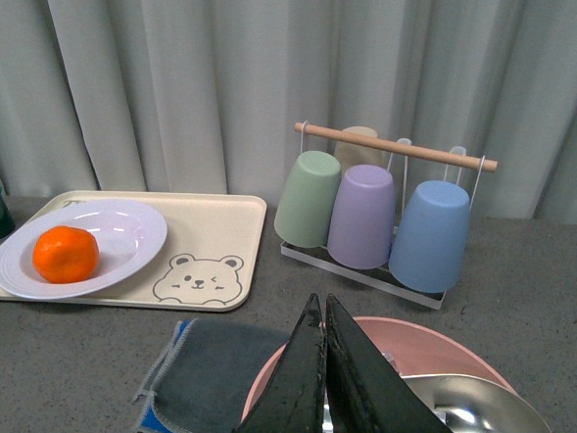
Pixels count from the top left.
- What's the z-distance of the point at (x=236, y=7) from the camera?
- 52.8 cm
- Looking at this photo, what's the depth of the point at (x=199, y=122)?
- 60.8 cm
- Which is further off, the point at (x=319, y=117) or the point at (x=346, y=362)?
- The point at (x=319, y=117)
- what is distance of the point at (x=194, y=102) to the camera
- 58.6 cm
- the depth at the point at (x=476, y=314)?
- 47.7 cm
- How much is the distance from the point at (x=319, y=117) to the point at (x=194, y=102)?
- 19.3 cm
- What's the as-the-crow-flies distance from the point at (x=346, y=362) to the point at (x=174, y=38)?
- 55.6 cm
